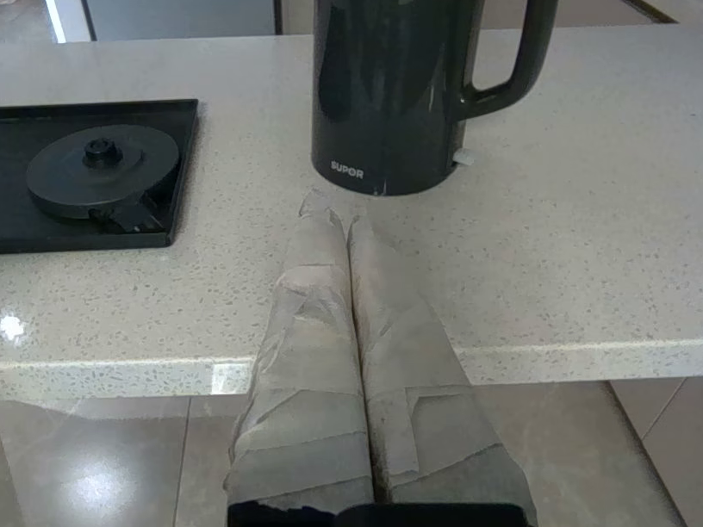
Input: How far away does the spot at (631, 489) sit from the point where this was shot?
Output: 123.7 cm.
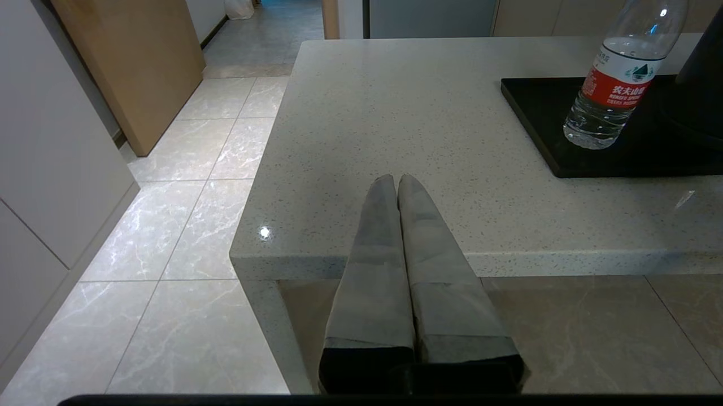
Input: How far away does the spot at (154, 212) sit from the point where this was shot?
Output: 170.1 cm.
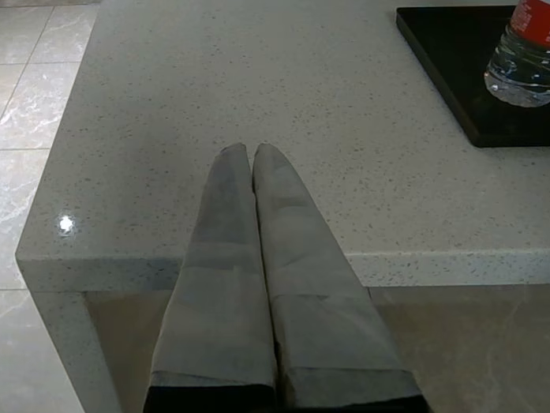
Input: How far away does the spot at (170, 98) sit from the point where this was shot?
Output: 50.7 cm.
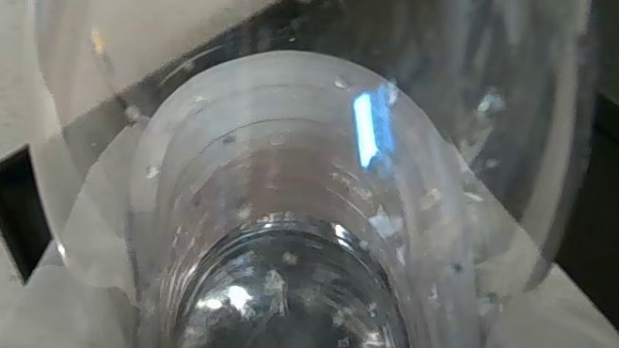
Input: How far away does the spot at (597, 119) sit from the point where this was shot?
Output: 26.0 cm.
